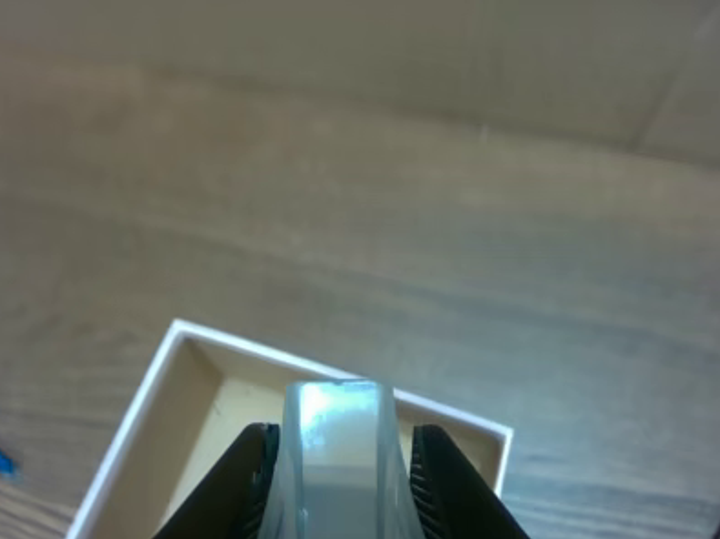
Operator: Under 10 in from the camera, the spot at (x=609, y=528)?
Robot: Nope.
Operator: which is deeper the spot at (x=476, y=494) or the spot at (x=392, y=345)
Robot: The spot at (x=392, y=345).
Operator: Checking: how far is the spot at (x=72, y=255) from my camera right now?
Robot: 18.3 in.
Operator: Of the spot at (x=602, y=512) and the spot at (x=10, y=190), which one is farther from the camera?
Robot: The spot at (x=10, y=190).
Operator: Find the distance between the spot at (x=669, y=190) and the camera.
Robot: 18.1 in.
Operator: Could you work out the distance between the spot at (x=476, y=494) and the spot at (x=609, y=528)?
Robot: 13.6 in.
